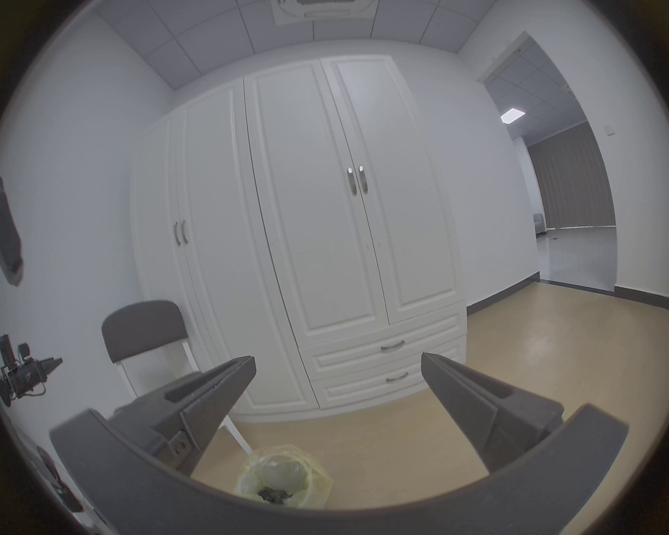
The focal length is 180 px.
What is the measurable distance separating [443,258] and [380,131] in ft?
1.998

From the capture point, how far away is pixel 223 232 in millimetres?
661

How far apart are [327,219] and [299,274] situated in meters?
0.240

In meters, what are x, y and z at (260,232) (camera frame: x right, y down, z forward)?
(-0.288, -0.135, 0.668)

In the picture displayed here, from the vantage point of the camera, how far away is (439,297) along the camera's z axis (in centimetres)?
72.6

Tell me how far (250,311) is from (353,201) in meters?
0.608

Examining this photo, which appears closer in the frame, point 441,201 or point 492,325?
point 441,201

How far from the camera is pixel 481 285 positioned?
4.303 ft

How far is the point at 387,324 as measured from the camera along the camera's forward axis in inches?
28.56

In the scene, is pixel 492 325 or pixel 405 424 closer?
pixel 405 424

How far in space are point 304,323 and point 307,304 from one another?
8.3 centimetres

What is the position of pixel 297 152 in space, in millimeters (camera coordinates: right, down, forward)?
(-145, -458, 642)

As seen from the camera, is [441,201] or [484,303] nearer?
[441,201]

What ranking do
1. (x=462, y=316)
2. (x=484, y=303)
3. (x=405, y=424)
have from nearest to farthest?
(x=405, y=424) < (x=462, y=316) < (x=484, y=303)

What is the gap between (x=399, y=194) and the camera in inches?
26.60

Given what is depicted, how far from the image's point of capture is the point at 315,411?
765 millimetres

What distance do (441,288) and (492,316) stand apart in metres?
0.994

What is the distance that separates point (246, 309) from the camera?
2.284 feet

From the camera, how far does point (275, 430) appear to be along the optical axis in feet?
2.344

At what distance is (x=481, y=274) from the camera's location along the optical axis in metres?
1.301

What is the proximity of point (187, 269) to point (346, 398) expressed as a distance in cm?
95.1

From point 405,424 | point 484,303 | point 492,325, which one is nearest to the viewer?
point 405,424

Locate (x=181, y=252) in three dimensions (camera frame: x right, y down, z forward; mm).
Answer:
(-684, -67, 658)
